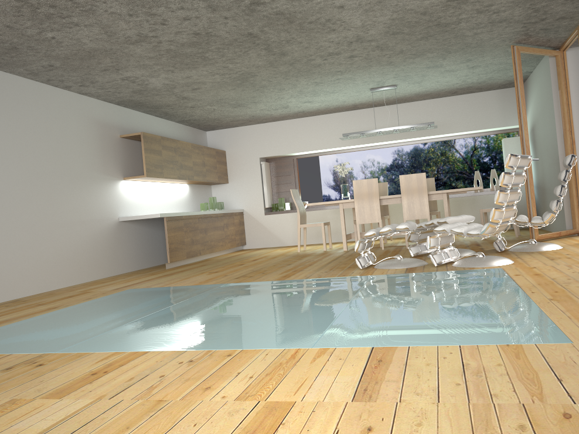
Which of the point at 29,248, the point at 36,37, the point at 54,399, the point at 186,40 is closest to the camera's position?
the point at 54,399

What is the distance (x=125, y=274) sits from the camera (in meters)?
7.24

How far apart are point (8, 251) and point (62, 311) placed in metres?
1.64

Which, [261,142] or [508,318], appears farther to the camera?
[261,142]

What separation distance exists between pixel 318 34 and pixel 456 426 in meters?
4.59

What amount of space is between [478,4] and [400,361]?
4056 mm

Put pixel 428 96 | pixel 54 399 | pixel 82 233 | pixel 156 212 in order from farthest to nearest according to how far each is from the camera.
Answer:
1. pixel 428 96
2. pixel 156 212
3. pixel 82 233
4. pixel 54 399

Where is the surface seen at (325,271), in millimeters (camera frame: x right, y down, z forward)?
(374, 565, 5407)

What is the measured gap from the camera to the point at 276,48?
5666 mm

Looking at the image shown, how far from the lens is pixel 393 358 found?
2.16m

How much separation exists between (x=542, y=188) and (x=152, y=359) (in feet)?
18.2

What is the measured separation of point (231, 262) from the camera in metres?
7.54

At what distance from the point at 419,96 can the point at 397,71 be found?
6.62ft

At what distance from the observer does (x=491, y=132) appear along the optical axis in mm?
9451

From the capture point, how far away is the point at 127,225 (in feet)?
24.9

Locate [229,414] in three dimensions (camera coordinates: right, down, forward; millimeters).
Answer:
(-196, 647, 1713)

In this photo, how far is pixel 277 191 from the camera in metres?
10.6

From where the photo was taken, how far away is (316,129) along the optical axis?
992 cm

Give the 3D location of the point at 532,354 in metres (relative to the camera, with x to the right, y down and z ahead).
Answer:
(0.95, 0.54, 2.04)

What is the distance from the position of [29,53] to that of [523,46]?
561 centimetres

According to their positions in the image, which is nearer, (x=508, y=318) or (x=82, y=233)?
(x=508, y=318)

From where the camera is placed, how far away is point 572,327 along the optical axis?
2.38 meters

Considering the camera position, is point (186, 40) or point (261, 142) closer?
point (186, 40)
